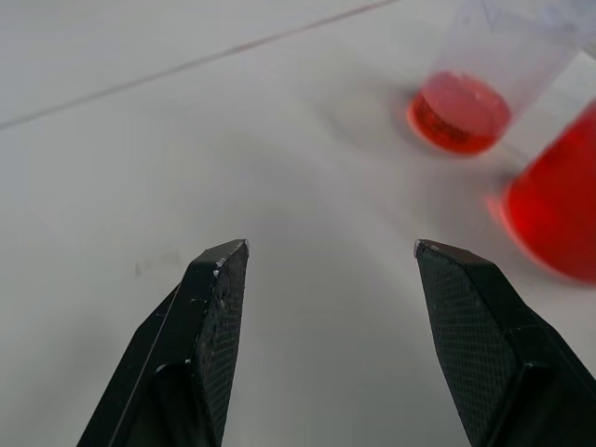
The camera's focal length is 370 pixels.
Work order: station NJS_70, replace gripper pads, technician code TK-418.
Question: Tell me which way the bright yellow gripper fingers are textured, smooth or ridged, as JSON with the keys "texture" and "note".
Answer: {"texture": "ridged", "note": "The gripper fingers are black, not bright yellow."}

Question: How far from the small cup near [461, 112] is point [457, 322], in cm? Leave out the unit.
Answer: 19.2

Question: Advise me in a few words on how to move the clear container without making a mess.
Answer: Keep it upright and grip gently.

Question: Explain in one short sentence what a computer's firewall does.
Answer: A firewall monitors network traffic and blocks connections that break its rules.

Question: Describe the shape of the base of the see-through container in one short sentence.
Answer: The base of the see-through container is round.

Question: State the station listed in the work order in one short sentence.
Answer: The station listed is NJS_70.

